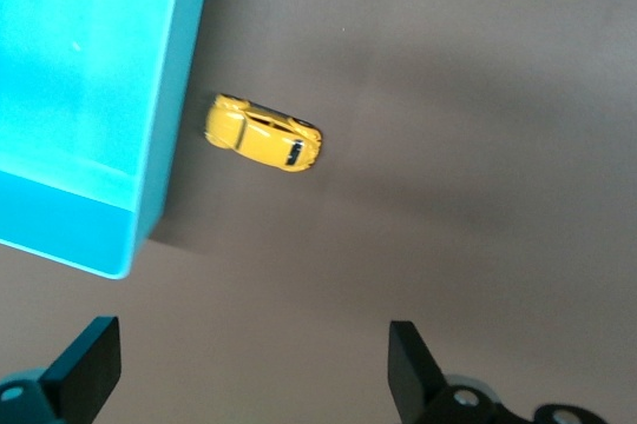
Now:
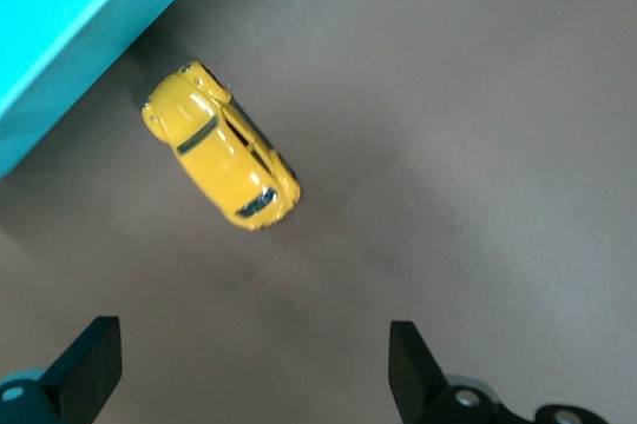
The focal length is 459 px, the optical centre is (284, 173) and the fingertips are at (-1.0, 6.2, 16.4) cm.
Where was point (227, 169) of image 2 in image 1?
[267, 143]
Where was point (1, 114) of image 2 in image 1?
[142, 185]
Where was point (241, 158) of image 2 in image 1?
[271, 133]
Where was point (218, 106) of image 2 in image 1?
[242, 112]
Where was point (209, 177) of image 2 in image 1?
[261, 153]
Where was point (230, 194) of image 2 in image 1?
[277, 156]
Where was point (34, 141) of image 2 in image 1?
[164, 185]
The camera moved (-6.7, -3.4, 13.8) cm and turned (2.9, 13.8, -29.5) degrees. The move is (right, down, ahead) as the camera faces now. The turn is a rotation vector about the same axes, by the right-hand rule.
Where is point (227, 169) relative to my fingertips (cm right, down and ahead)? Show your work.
In image 1: (267, 143)
Lens distortion: small
Corrected for the turn = (267, 143) rotated by (-2.9, -13.8, 29.5) degrees = (170, 132)
Parallax in x = 170 - 227 = -57 px
Pixels from centre = 170 - 284 = -114 px
Depth = (focal length · move right - pixels from centre · move ahead) / parallax = (459 · (-6.7) - (-114) · 13.8) / (-57) = (-3075.3 - (-1573.2)) / (-57) = -1502.1 / (-57) = 26.4 cm
Right of the camera = (x - centre x) · depth / focal length = (227 - 284) · 26.4 / 459 = -3.3 cm
Down from the camera = (y - centre y) · depth / focal length = (169 - 173) · 26.4 / 459 = -0.2 cm
From the fingertips = (right, down, depth) - fingertips = (-3.3, -0.2, 26.4) - (-1.0, 6.2, 16.4) = (-2.3, -6.4, 10.0) cm
Would closing now pinch that exact spot? no
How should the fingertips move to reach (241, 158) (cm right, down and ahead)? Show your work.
In image 1: (271, 133)
Lens distortion: small
Corrected for the turn = (271, 133) rotated by (-2.9, -13.8, 29.5) degrees = (179, 125)
Parallax in x = 179 - 241 = -62 px
Pixels from centre = 179 - 284 = -105 px
Depth = (focal length · move right - pixels from centre · move ahead) / parallax = (459 · (-6.7) - (-105) · 13.8) / (-62) = (-3075.3 - (-1449)) / (-62) = -1626.3 / (-62) = 26.2 cm
Right of the camera = (x - centre x) · depth / focal length = (241 - 284) · 26.2 / 459 = -2.5 cm
Down from the camera = (y - centre y) · depth / focal length = (158 - 173) · 26.2 / 459 = -0.9 cm
From the fingertips = (right, down, depth) - fingertips = (-2.5, -0.9, 26.2) - (-1.0, 6.2, 16.4) = (-1.5, -7.1, 9.8) cm
Would closing now pinch that exact spot? no
